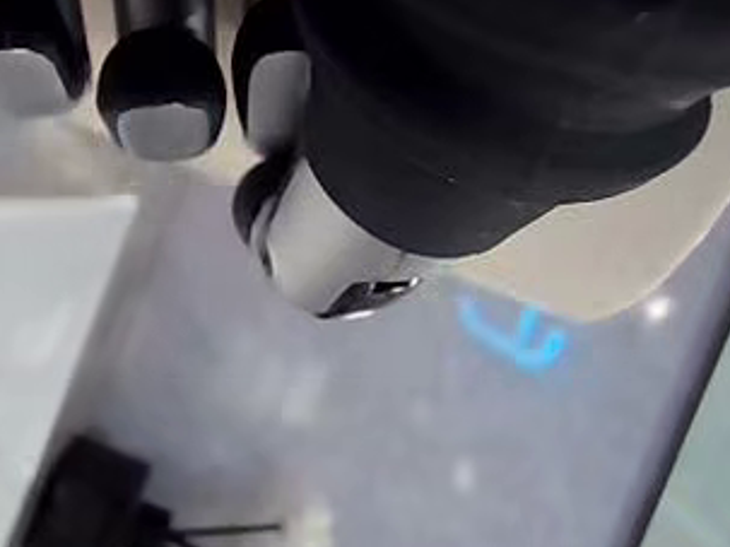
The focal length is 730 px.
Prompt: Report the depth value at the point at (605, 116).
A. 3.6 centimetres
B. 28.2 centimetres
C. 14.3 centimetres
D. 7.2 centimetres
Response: D

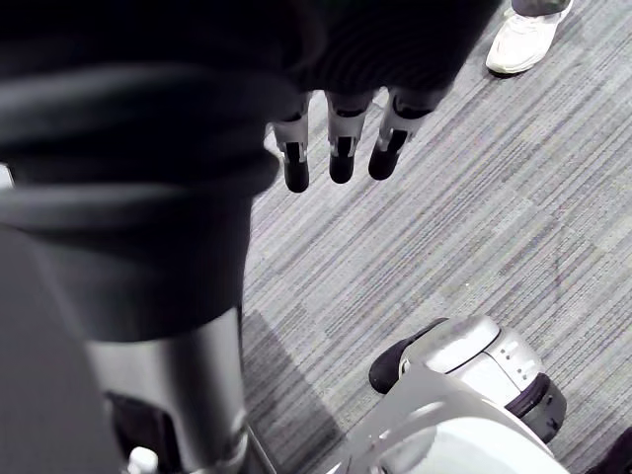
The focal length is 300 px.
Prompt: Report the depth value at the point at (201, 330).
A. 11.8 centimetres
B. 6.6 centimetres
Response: B

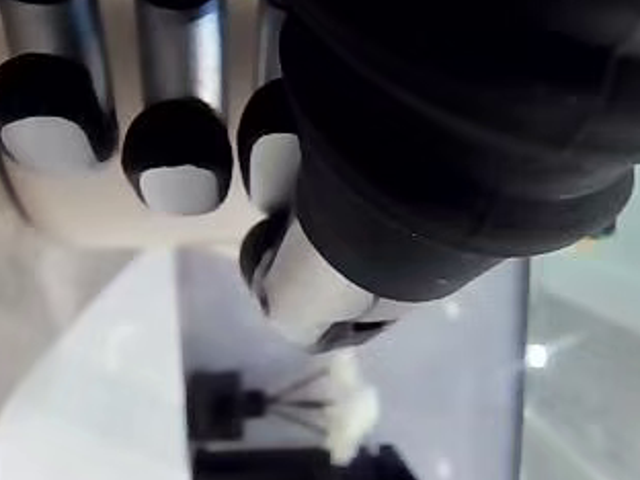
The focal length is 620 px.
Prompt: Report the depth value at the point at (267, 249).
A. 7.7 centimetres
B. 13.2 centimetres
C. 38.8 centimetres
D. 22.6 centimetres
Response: B

